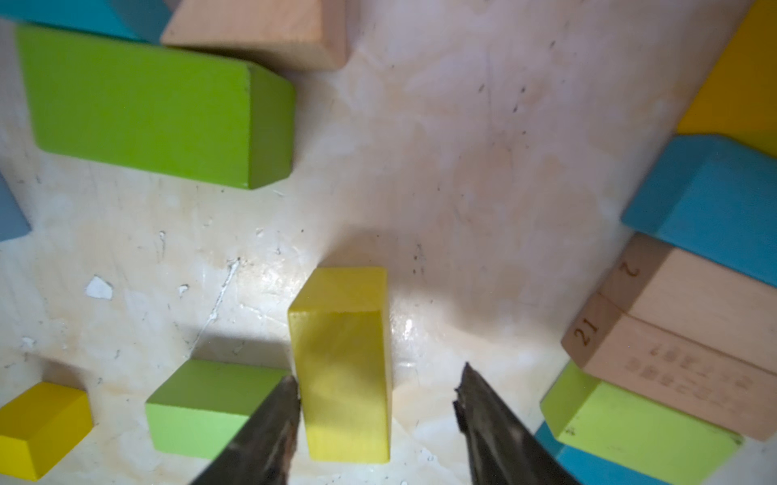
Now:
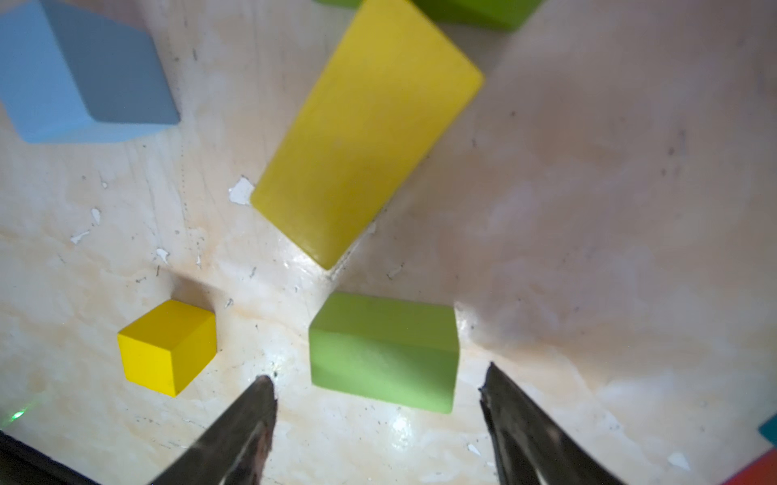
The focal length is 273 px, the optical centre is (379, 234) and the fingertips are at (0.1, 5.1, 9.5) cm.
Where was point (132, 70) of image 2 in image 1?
out of view
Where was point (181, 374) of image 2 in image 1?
[44, 457]
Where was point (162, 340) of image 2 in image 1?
[19, 430]
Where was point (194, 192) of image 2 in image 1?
[52, 288]
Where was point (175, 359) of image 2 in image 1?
[33, 447]
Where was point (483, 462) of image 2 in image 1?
out of view
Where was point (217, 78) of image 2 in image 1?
[61, 197]
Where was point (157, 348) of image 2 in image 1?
[12, 438]
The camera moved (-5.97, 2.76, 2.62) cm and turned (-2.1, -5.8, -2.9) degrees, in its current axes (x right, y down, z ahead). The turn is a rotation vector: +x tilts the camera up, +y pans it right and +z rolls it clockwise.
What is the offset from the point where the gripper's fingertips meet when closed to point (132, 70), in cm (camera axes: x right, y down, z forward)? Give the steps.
In image 1: out of view, so can't triangulate
Estimated depth ≈ 8.8 cm
Right of the camera ≈ -8.0 cm
Down from the camera ≈ -4.9 cm
From the fingertips = (right, down, depth) - fingertips = (-8.0, -4.9, 8.8) - (0.1, 5.1, 9.5) = (-8.1, -10.0, -0.7) cm
Between the fingers? no
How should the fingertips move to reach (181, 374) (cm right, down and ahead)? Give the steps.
In image 1: (44, 457)
Lens distortion: small
Without the rotation = (44, 457) rotated by (2.1, 5.8, 2.9) degrees = (104, 404)
Shift in x = 104 - 181 = -77 px
Pixels from centre = 104 - 379 = -275 px
Depth = (focal length × move right - pixels from centre × move ahead) / shift = (273 × (-5.97) - (-275) × 2.62) / (-77) = (-1629.81 - (-720.5)) / (-77) = -909.31 / (-77) = 11.8 cm
Right of the camera ≈ -8.6 cm
Down from the camera ≈ 5.7 cm
From the fingertips = (right, down, depth) - fingertips = (-8.6, 5.7, 11.8) - (0.1, 5.1, 9.5) = (-8.7, 0.6, 2.3) cm
Between the fingers? no
